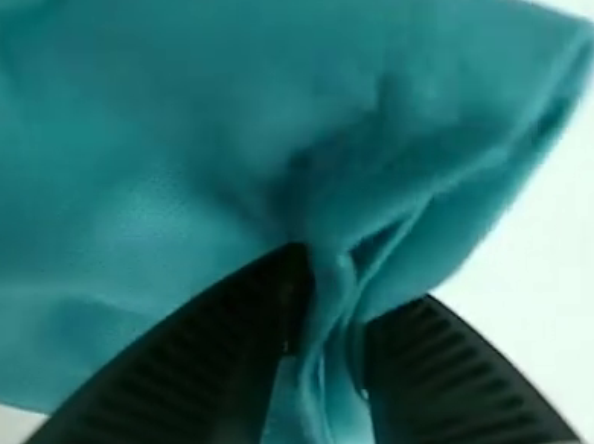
The camera's distance to the surface at (x=274, y=260) is greater than its distance to the surface at (x=451, y=327) by 2.2cm.
The depth at the surface at (x=550, y=219) is 16.2cm.
Weighing the surface at (x=430, y=315) against the surface at (x=579, y=318) for camera distance, the nearer is the surface at (x=430, y=315).
